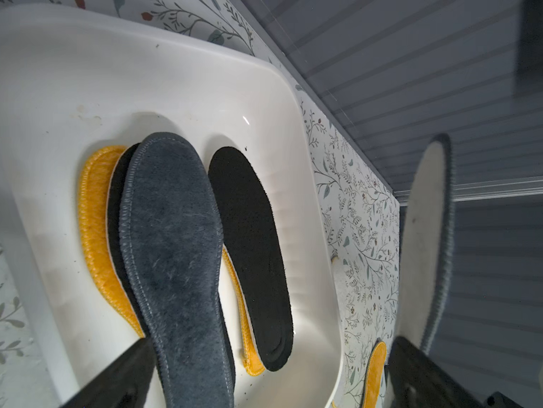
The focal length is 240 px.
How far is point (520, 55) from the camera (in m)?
0.346
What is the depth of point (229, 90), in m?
0.237
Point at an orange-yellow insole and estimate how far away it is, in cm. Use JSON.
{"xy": [98, 168], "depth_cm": 17.5}
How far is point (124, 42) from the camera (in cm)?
13.9
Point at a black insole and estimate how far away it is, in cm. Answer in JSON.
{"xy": [250, 234], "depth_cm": 26.1}
